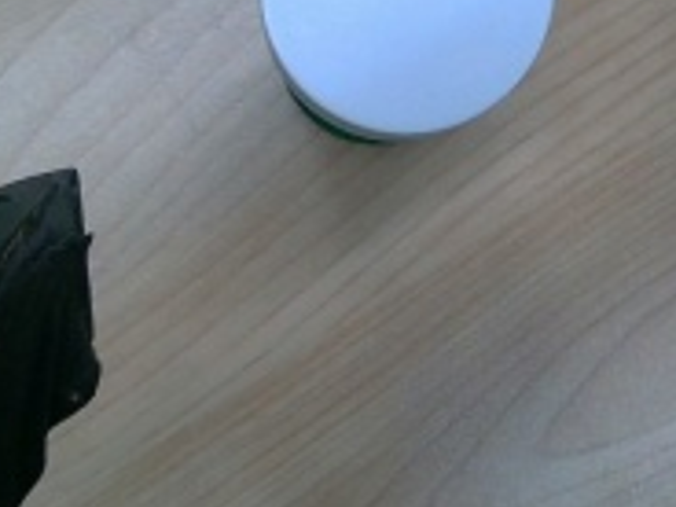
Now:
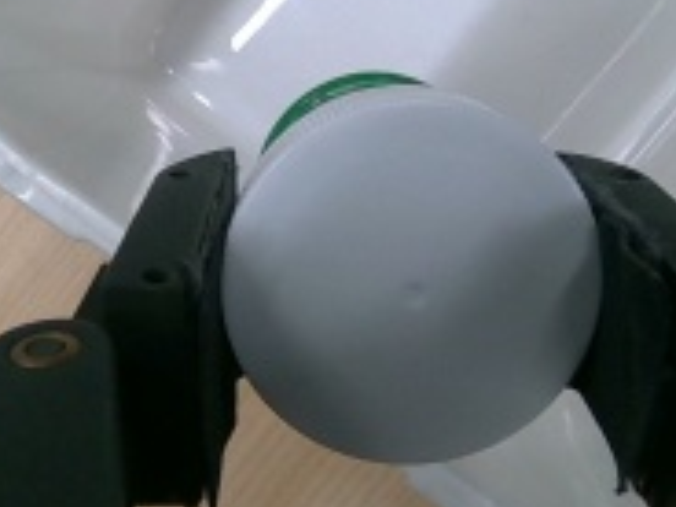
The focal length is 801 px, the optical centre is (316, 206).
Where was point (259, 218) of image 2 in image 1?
moved
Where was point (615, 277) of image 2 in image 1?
on the gripper
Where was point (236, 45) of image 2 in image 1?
out of view
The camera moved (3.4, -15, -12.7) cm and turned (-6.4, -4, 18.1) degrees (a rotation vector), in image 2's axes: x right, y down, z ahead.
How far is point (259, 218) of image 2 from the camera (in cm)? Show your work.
In image 1: it moved, so can't triangulate
Estimated depth: about 8.8 cm
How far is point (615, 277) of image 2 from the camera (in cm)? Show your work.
In image 1: it moves with the camera, so can't triangulate
Estimated depth: about 8.8 cm
